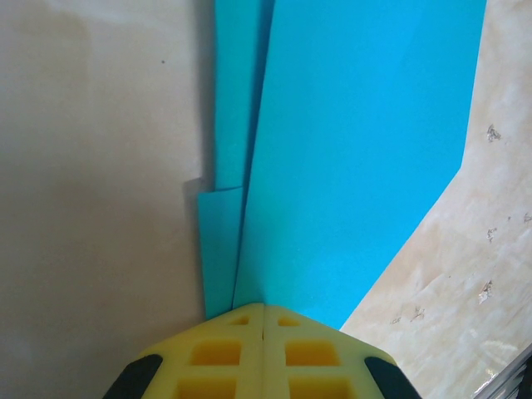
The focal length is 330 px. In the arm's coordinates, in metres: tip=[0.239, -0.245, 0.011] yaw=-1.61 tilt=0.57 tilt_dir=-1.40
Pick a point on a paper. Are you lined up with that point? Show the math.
Paper: at (357, 150)
Where the gripper would land: (260, 318)
Offset right in the picture ~ 0.026 m
Offset up in the picture ~ 0.048 m
Picture right, in the arm's axes = (cos(yaw), sin(yaw)) = (cos(-1.61), sin(-1.61)) = (-0.039, -0.999)
Picture up, in the arm's axes = (-sin(yaw), cos(yaw)) = (0.999, -0.039)
Move = offset right * picture right + offset up * picture up = 0.026 * (-0.039, -0.999) + 0.048 * (0.999, -0.039) = (0.047, -0.028) m
Target = tip + move = (0.239, -0.245) + (0.047, -0.028) = (0.286, -0.273) m
Length of the move = sqrt(0.047**2 + (-0.028)**2) = 0.055 m
Lined up (within 0.02 m)? 0.055 >= 0.02, so no
